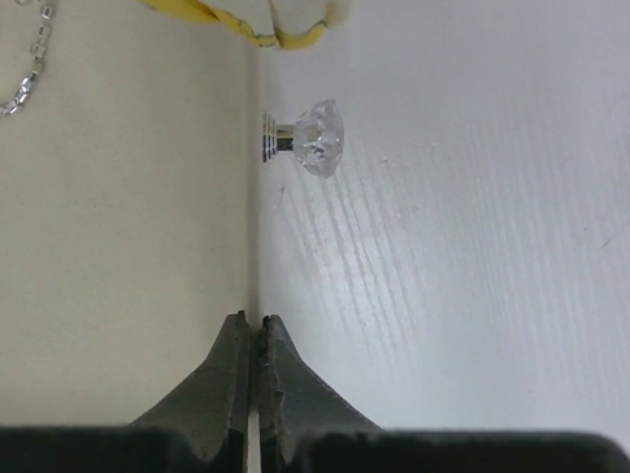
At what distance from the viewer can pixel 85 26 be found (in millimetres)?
150

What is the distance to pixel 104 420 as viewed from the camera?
6.83 inches

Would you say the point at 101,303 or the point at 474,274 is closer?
the point at 101,303

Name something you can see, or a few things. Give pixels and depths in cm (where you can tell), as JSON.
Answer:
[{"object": "chain", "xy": [26, 86]}, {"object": "crystal-headed stud", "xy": [305, 139], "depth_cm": 18.6}]

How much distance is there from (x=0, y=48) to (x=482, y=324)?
193 millimetres

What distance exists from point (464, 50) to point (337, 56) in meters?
0.04

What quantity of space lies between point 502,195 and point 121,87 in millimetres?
142

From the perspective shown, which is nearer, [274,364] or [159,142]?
[274,364]

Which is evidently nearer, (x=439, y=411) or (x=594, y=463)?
(x=594, y=463)

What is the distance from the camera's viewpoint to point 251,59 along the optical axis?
0.517 ft

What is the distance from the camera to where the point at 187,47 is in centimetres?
15.4

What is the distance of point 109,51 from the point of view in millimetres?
152

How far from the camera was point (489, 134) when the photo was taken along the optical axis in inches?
8.44

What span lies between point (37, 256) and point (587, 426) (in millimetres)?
225

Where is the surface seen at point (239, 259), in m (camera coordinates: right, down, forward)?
(-0.023, 0.007, 0.167)

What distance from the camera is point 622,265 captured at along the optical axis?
9.07 inches

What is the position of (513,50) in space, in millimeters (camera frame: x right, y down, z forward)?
(70, -66, 210)

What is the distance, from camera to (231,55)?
0.16 meters
